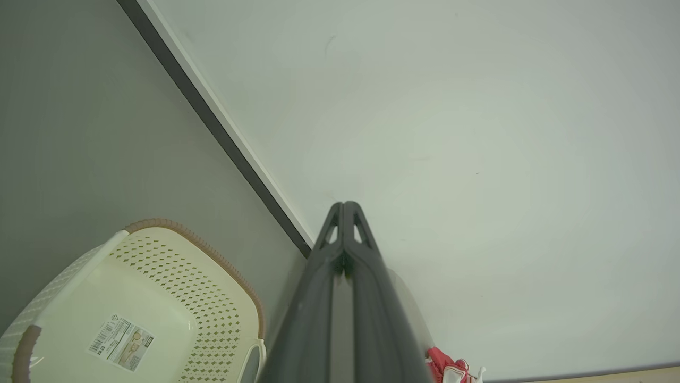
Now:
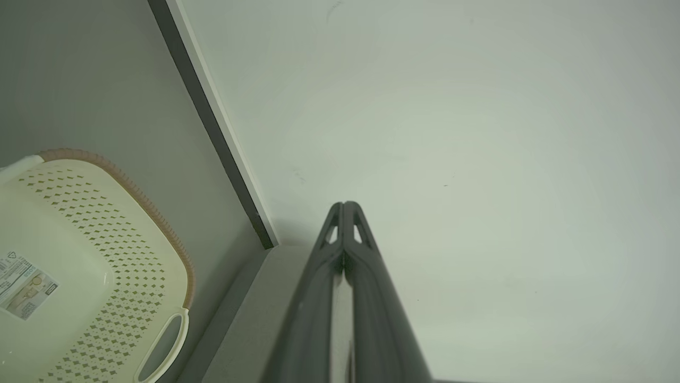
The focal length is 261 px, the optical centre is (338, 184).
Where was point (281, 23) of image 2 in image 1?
[317, 106]
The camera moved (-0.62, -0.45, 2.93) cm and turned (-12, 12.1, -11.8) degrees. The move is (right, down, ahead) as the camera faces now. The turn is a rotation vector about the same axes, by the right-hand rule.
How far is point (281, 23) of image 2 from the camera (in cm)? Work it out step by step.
Same point in image 1: (317, 106)
Lens distortion: small
Corrected for the turn = (317, 106) rotated by (12, -12.1, 11.8) degrees = (280, 28)
Disparity in y = 28 - 23 = 5 px, too small to triangulate
Estimated depth: about 45.3 cm
